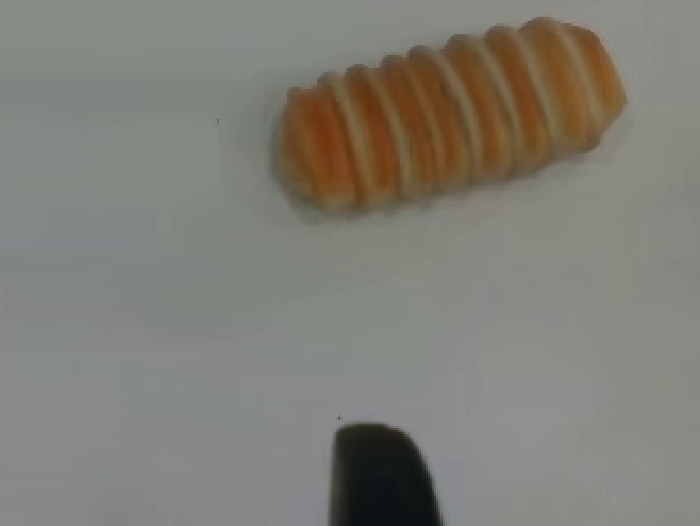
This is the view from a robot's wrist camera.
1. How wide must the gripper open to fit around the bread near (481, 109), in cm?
Just about 5.8 centimetres.
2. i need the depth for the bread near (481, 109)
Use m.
Its depth is about 0.526 metres.
